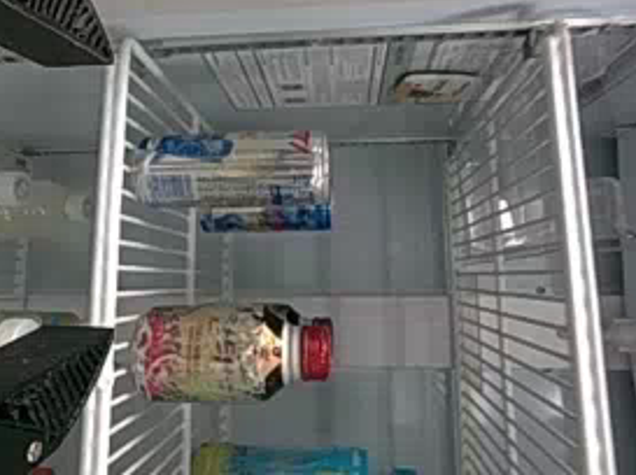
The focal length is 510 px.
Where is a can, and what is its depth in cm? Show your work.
Position in the image: (245, 168)
Endpoints: (136, 168), (327, 168)
Size in pixels = 327 - 136 = 191 px
Actual size ≈ 13.1 cm
Depth = focal length · actual size / size in pixels = 510 · 13.1 / 191 = 35.0 cm
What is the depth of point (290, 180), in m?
0.338
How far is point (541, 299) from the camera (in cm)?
32.9
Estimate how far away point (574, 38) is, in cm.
34.2
